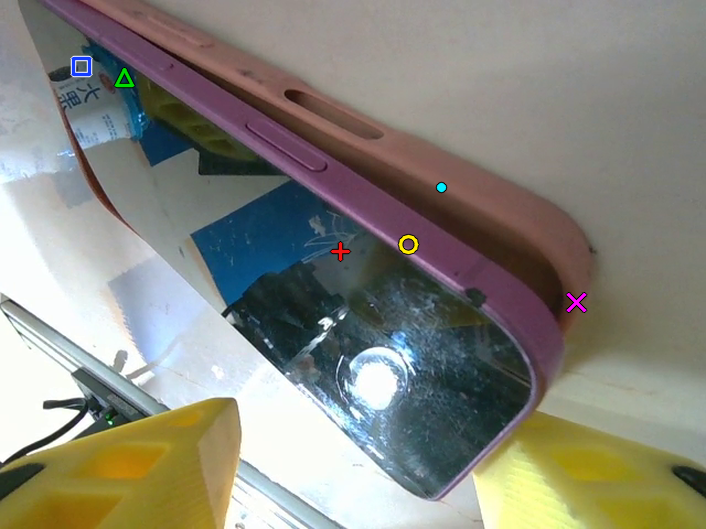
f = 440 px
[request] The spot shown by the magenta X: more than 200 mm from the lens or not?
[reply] nope
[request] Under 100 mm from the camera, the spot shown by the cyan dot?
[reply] yep
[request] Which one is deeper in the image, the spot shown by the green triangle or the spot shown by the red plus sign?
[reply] the spot shown by the green triangle
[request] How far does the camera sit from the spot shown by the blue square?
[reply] about 106 mm
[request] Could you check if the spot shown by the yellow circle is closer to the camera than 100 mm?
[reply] yep
